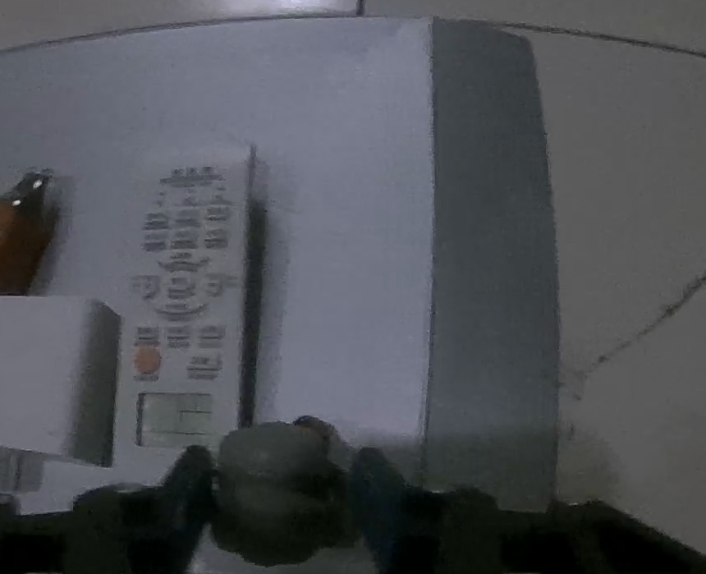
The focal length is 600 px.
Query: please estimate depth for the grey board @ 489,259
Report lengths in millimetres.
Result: 238 millimetres
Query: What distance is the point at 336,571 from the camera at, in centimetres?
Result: 20.0 centimetres
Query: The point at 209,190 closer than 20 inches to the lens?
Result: Yep
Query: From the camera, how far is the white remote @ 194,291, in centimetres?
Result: 22.3 centimetres
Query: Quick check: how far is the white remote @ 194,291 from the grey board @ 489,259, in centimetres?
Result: 11.4 centimetres
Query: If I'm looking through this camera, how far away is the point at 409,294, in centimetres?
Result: 23.4 centimetres
